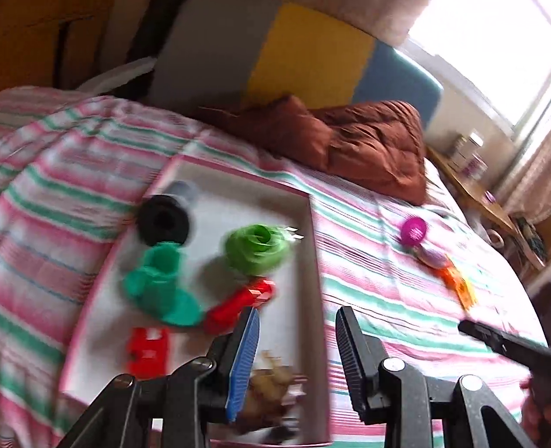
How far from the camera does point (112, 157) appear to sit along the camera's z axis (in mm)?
328

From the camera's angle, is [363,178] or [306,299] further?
[363,178]

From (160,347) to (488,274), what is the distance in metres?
0.713

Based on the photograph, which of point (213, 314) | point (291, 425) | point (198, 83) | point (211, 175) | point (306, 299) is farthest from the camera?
point (198, 83)

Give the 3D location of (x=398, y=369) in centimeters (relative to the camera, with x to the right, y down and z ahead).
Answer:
(3.8, 4.5, 6.8)

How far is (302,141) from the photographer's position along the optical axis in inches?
18.05

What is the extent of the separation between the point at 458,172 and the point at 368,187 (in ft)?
3.158

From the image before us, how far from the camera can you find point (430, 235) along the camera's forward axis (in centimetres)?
50.9

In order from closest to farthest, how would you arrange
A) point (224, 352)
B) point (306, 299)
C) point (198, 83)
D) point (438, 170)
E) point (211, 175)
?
point (224, 352), point (306, 299), point (211, 175), point (198, 83), point (438, 170)

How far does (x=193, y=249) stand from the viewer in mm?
265

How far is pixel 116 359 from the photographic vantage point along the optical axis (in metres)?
0.159

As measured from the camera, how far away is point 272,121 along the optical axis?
1.451ft

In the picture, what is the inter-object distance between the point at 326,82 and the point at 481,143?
2.669ft

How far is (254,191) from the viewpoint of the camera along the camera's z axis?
35.6 cm

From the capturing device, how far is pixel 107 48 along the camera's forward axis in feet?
3.226

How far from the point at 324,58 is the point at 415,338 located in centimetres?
94.3

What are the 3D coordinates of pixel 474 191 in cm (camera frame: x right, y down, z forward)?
(93.5, -17.2, 101.3)

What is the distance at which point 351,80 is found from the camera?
0.885m

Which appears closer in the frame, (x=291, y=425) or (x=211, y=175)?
(x=291, y=425)

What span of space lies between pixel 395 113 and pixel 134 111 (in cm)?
66.3

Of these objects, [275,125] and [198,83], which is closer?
[275,125]

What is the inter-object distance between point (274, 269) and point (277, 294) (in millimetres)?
26

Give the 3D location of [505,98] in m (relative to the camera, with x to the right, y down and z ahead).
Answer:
(1.442, -0.852, 1.104)
